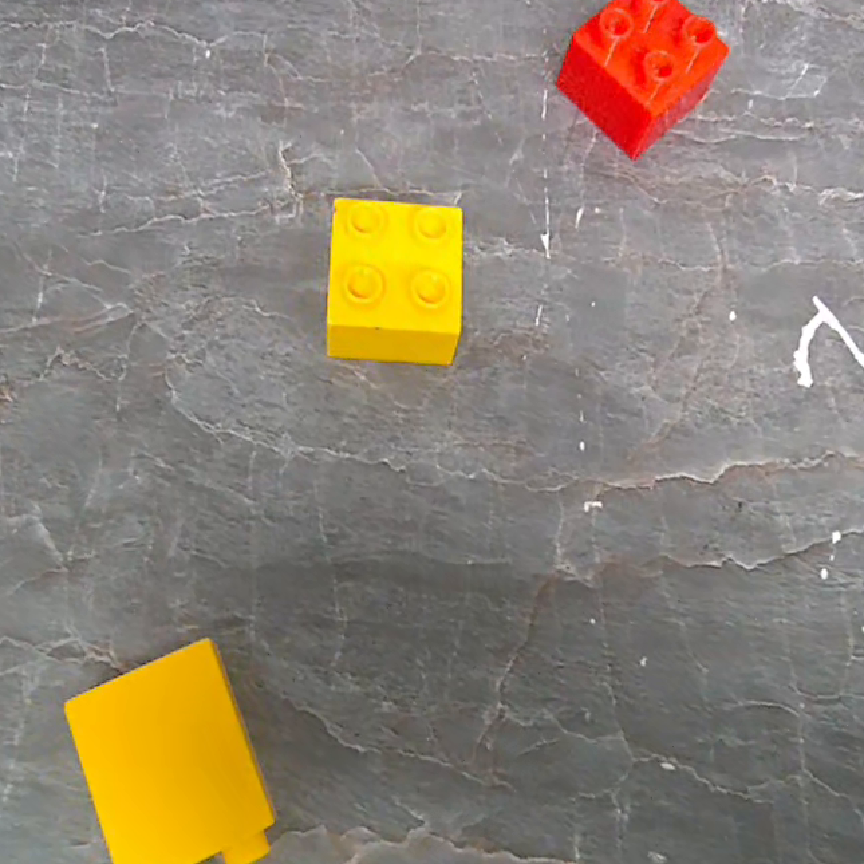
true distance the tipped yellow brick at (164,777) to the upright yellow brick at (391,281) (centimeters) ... 11.4
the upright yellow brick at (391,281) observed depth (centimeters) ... 21.3
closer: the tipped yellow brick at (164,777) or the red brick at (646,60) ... tipped yellow brick
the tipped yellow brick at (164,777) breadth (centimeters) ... 3.3
